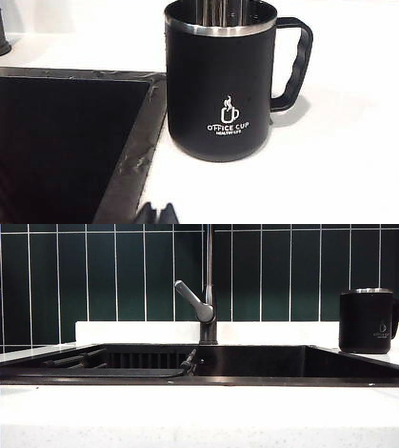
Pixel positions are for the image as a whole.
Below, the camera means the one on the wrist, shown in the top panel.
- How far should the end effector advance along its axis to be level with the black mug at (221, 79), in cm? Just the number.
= 18.3
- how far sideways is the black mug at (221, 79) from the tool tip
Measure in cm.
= right by 1.7
